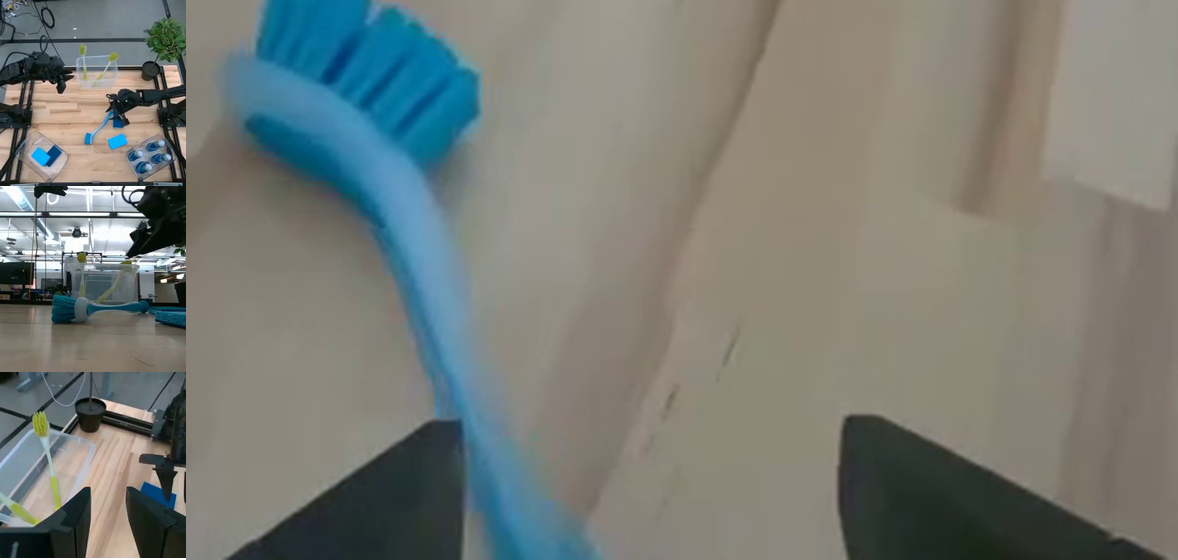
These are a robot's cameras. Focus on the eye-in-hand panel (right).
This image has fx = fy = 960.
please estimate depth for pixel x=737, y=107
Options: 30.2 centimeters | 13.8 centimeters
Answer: 30.2 centimeters
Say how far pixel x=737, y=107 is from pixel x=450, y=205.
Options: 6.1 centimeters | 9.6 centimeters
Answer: 9.6 centimeters
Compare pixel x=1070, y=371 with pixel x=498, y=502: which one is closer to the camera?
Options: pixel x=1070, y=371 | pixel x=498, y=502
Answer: pixel x=498, y=502
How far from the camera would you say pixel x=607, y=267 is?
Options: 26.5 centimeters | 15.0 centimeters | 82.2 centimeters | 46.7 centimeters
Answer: 26.5 centimeters
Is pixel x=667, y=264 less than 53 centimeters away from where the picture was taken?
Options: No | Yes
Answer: Yes
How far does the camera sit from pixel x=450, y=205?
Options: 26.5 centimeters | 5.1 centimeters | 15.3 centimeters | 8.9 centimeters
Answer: 26.5 centimeters
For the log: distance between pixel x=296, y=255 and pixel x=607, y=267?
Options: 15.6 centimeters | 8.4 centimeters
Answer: 8.4 centimeters
